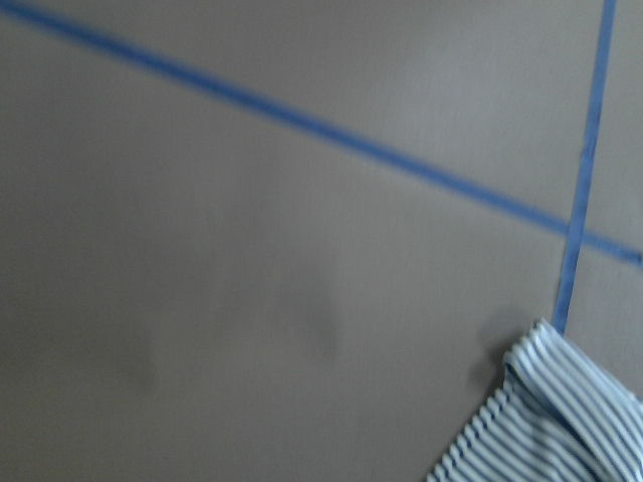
Q: Could you tell me how far apart pixel [222, 176] and pixel [176, 153] really are?
A) 1.0 in B) 2.0 in
A: A
Q: Find the distance between pixel [222, 176] and the camera.
A) 40.0 in B) 9.2 in C) 19.2 in D) 4.4 in
A: B
Q: For pixel [352, 174] and pixel [153, 458], which is farther from the camera?
A) pixel [352, 174] B) pixel [153, 458]
A: A
Q: I need to know which of pixel [176, 153] and pixel [585, 243] is farther from the camera.
A) pixel [176, 153] B) pixel [585, 243]
A: B
Q: How far apart are pixel [153, 458] and pixel [272, 130] in real space, point to point?
A) 1.8 in B) 3.4 in C) 12.6 in D) 6.6 in
A: D
Q: Estimate the distance between the camera and pixel [431, 76].
A) 16.7 in B) 41.3 in C) 10.6 in D) 26.2 in
A: C
Q: How far does pixel [272, 130] lie from the point of view of this shot?
A) 13.4 in B) 9.5 in C) 18.8 in D) 6.8 in
A: B
